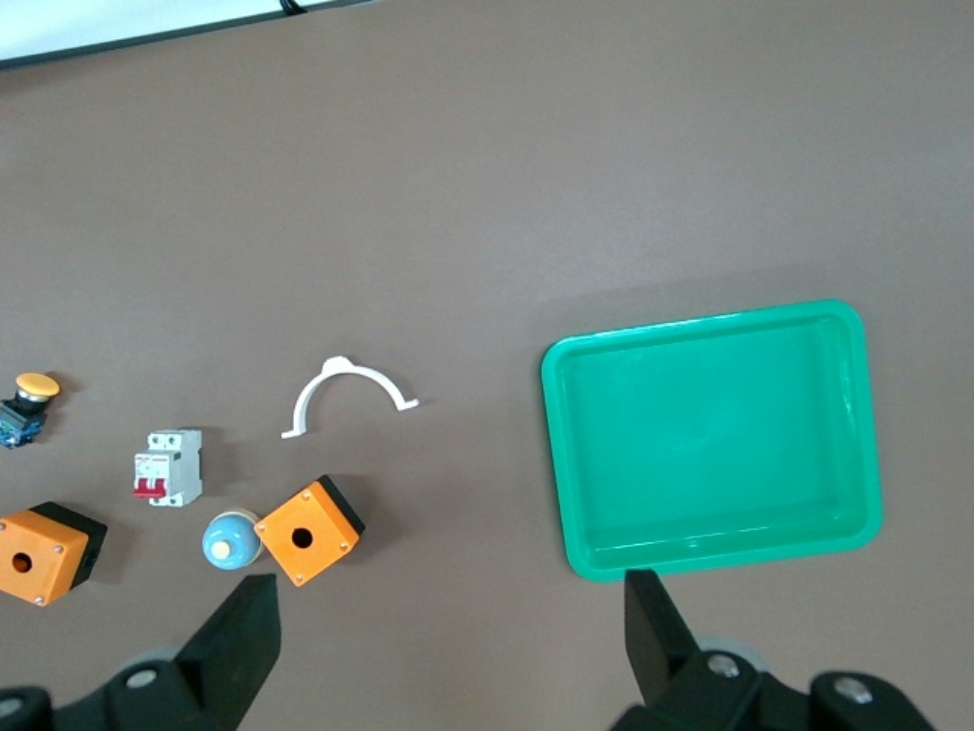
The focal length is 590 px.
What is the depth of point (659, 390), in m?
0.634
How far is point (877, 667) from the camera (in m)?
0.647
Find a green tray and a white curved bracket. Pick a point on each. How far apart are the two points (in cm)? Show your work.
Green tray: pixel (716, 437), depth ≈ 63.5 cm
White curved bracket: pixel (337, 366), depth ≈ 62.9 cm
Offset across the image ≈ 41.5 cm
Depth offset = 63.5 - 62.9 = 0.6 cm
Total distance = √(offset across the image² + depth offset²) = √(41.5² + 0.6²) = 41.5 cm
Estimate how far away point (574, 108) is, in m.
0.617
